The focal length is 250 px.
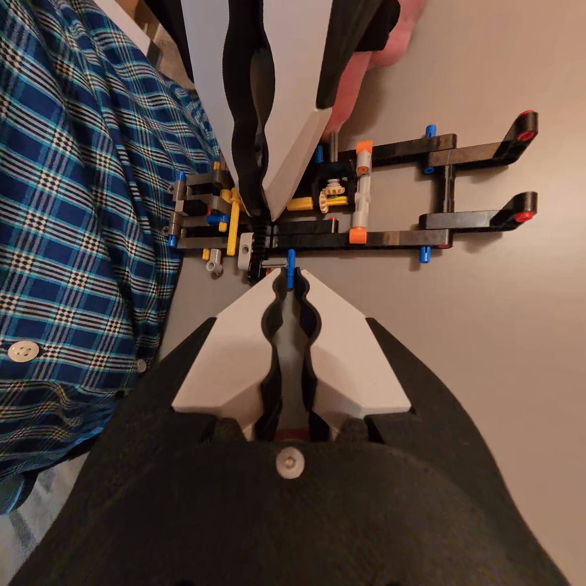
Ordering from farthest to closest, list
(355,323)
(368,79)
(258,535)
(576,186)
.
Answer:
(368,79) > (576,186) > (355,323) > (258,535)

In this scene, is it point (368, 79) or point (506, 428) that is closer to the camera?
point (506, 428)

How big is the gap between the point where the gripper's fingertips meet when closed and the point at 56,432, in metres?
0.19

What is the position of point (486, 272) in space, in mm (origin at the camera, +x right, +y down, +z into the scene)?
(98, -10, 125)

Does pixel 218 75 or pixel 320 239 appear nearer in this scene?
pixel 218 75

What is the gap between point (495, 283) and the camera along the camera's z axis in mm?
123

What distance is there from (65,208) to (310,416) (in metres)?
0.18

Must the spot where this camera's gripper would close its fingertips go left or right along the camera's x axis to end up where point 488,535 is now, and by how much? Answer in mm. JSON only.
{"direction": "right", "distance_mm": 32}

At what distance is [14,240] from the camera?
0.11 metres

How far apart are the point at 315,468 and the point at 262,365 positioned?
32 mm

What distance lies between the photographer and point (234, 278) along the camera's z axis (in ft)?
0.60

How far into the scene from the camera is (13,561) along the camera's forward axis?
155.9 centimetres

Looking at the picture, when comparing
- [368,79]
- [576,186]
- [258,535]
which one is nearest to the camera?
[258,535]

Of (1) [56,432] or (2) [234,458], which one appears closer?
(2) [234,458]

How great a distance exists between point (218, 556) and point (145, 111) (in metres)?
0.26

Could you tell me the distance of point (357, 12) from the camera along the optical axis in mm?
73

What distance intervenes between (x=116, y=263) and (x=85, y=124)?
0.253 feet

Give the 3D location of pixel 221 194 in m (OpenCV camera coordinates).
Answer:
(-0.045, -0.062, 0.155)

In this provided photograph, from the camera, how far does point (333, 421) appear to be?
0.240ft

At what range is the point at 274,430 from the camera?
164 mm

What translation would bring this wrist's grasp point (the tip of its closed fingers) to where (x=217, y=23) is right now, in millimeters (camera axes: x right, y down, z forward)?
(-29, -86, -61)

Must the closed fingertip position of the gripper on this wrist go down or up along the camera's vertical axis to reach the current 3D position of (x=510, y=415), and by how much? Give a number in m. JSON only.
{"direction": "down", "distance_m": 0.074}

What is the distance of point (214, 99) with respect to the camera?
108 mm

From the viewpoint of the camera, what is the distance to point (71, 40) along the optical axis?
139 millimetres

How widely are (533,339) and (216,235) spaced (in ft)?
0.62

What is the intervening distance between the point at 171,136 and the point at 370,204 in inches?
6.74

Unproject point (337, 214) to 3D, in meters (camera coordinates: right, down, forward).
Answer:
(0.028, -0.049, 0.155)
